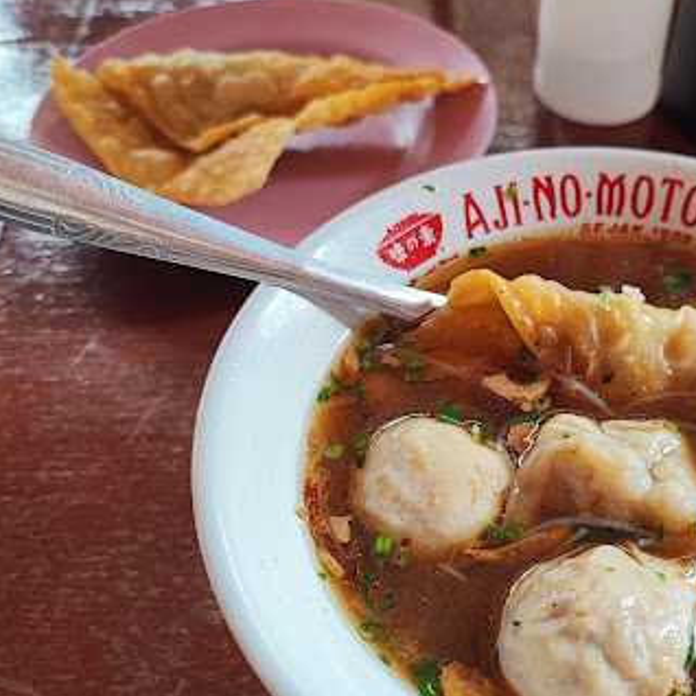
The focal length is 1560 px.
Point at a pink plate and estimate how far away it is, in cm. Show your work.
Location: (338, 149)
Edge pixels: (49, 97), (495, 119)
Apparent span = sqrt((495 - 49)^2 + (119 - 97)^2) = 447 px
Actual span: about 14.3 cm
Distance = focal length * actual span / apparent span = 1560 * 14.3 / 447 = 49.9 cm
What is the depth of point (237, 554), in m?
0.327
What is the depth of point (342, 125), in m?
0.496
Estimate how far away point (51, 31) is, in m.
0.541
